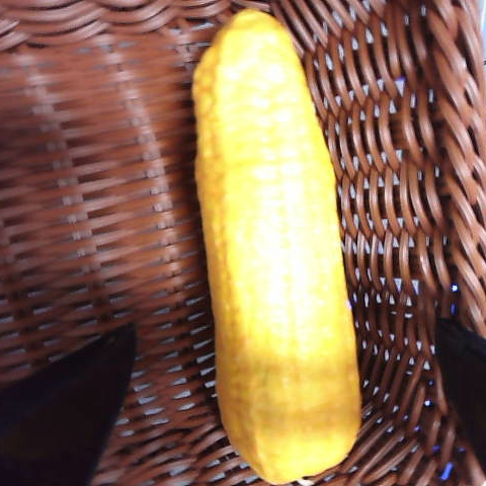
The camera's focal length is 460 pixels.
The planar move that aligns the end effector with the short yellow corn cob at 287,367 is 0.0cm to the right and 0.6cm down.
